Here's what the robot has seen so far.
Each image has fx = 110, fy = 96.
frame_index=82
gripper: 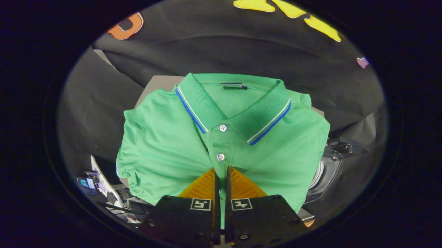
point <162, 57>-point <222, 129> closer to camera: point <222, 129>
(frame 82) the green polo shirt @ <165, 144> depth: 0.145 m
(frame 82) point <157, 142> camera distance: 0.148 m
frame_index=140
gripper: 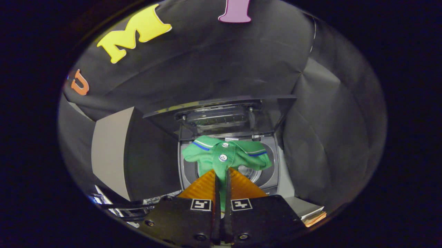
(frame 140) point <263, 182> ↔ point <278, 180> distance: 0.056 m
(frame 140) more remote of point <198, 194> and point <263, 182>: point <263, 182>
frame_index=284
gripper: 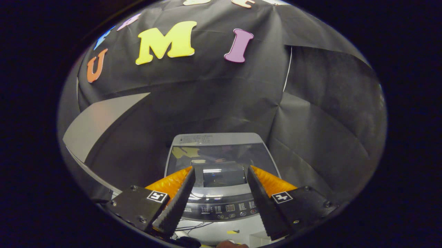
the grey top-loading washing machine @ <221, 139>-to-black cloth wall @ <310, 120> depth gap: 0.067 m
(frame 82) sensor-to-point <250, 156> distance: 0.134 m
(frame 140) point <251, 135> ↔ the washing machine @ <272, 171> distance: 0.172 m
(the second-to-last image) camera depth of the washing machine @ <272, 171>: 0.332 m
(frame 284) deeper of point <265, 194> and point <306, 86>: point <306, 86>
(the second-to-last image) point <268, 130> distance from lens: 0.365 m
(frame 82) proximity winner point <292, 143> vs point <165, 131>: point <292, 143>
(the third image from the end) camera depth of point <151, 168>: 0.141 m
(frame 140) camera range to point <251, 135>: 0.392 m
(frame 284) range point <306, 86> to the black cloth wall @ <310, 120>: 0.232 m
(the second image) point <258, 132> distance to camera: 0.383 m
